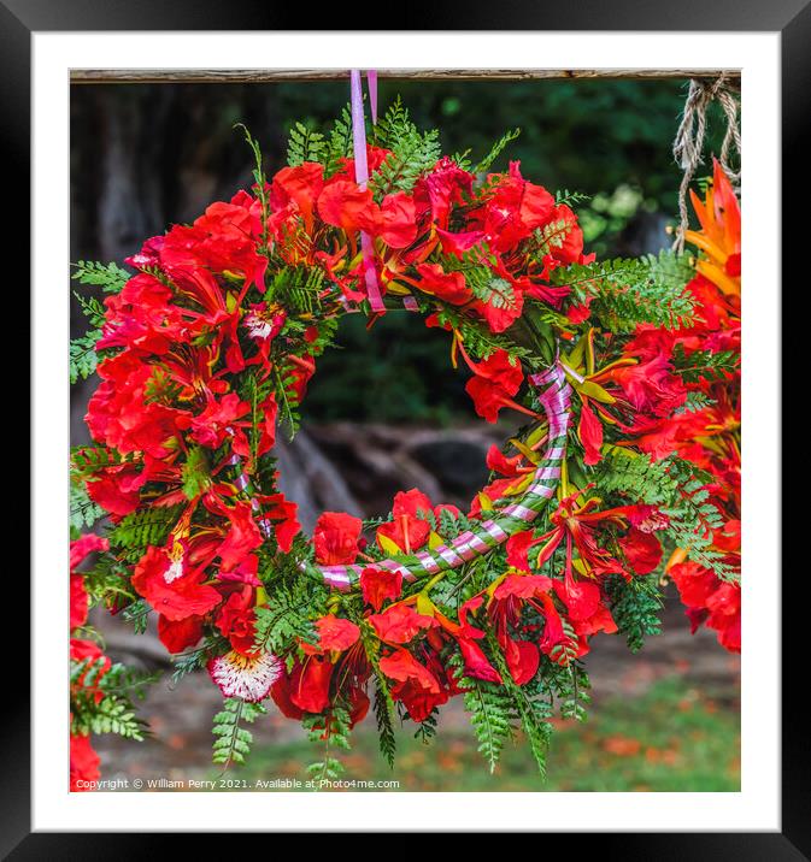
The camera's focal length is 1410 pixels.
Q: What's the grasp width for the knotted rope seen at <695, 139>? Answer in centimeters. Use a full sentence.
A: The knotted rope seen at <695, 139> is roughly 4.7 centimeters across.
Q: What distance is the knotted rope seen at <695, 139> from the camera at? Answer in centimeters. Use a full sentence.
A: The distance from the camera to the knotted rope seen at <695, 139> is 103.5 centimeters.
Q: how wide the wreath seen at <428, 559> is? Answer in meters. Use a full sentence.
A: Width-wise, the wreath seen at <428, 559> comes in at 0.419 meters.
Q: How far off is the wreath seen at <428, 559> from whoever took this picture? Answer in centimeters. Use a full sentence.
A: The camera is separated from the wreath seen at <428, 559> by 91.7 centimeters.
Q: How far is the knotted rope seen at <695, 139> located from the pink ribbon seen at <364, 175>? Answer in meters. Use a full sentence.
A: The distance separating the knotted rope seen at <695, 139> and the pink ribbon seen at <364, 175> is roughly 0.276 meters.
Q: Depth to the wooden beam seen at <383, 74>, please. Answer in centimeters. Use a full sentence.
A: The wooden beam seen at <383, 74> has a depth from the camera of 94.2 centimeters.
